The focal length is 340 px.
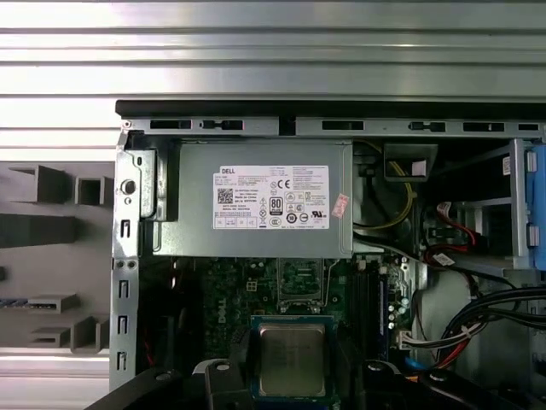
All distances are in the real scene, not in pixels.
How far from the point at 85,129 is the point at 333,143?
1.029 ft

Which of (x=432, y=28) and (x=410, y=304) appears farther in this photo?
(x=432, y=28)

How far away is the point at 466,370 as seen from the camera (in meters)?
0.373

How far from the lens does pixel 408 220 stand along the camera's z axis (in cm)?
37.4

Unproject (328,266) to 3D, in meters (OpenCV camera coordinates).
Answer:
(0.060, 0.061, 0.364)

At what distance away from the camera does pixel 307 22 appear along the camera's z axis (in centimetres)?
39.6

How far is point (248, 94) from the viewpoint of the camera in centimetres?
39.4

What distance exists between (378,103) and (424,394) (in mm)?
169

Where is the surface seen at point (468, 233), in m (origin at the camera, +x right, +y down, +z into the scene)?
(0.170, 0.021, 0.290)

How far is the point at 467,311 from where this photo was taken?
1.021 feet

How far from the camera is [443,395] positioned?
0.099m

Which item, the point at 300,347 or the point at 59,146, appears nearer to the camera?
the point at 300,347

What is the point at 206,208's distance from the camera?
0.743ft

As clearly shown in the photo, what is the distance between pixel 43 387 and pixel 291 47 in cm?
47.9

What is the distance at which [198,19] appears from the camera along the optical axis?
15.69 inches

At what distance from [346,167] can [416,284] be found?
21.1 cm

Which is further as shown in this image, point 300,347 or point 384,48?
point 384,48

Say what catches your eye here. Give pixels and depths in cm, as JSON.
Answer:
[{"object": "cpu", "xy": [292, 360], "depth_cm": 15.0}, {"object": "power supply", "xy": [257, 196], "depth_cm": 22.7}, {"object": "socket", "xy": [303, 278], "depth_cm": 36.4}, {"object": "tray", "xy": [52, 257], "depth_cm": 38.0}]
